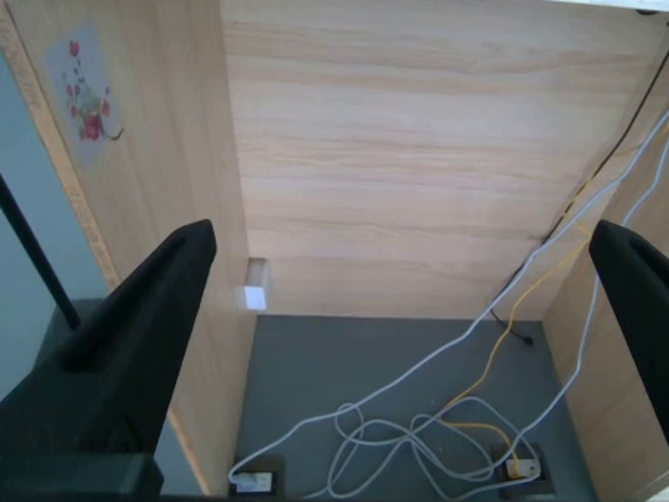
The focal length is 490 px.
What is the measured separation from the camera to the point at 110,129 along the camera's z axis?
0.38 metres

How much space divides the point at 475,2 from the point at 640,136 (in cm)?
38.8

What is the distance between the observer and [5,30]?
0.27 meters

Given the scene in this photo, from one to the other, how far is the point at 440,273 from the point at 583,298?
31.0 cm

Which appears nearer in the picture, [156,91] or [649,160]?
[156,91]

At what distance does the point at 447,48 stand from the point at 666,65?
13.69 inches

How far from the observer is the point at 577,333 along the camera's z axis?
1.05 m

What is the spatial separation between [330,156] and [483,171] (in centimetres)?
28.1

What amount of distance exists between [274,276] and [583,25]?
2.431 feet

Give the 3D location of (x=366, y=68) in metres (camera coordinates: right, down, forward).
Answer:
(0.050, -0.278, 0.769)

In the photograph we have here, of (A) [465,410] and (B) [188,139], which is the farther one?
(A) [465,410]

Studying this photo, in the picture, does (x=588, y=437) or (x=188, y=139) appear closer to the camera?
(x=188, y=139)

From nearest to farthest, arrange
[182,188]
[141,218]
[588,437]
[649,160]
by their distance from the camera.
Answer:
[141,218], [182,188], [649,160], [588,437]

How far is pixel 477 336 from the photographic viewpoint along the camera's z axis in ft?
3.89

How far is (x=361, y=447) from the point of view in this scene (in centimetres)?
101.8

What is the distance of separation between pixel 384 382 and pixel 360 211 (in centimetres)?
40.0

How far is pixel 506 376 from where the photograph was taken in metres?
1.12

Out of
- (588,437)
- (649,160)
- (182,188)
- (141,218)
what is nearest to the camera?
(141,218)

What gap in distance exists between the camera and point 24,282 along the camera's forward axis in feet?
4.59

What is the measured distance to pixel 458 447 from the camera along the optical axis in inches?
40.24

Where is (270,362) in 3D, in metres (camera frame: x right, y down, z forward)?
(-0.141, 0.250, 1.122)

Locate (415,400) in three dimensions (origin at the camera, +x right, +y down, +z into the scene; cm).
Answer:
(17.9, 33.1, 108.3)

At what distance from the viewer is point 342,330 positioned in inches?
46.68
